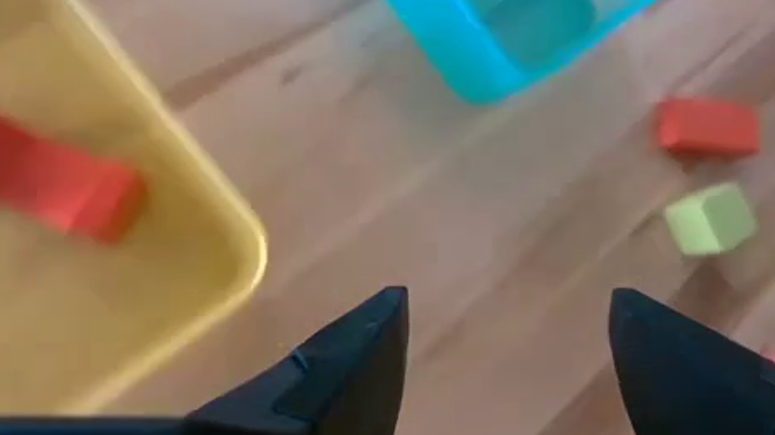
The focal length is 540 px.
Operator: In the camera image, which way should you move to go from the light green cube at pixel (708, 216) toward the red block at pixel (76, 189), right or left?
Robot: left
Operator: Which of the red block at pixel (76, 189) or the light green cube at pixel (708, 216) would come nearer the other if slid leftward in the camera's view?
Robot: the light green cube
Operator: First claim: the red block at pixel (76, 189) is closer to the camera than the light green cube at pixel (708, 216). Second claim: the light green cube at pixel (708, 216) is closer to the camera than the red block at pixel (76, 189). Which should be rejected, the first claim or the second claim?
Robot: the second claim
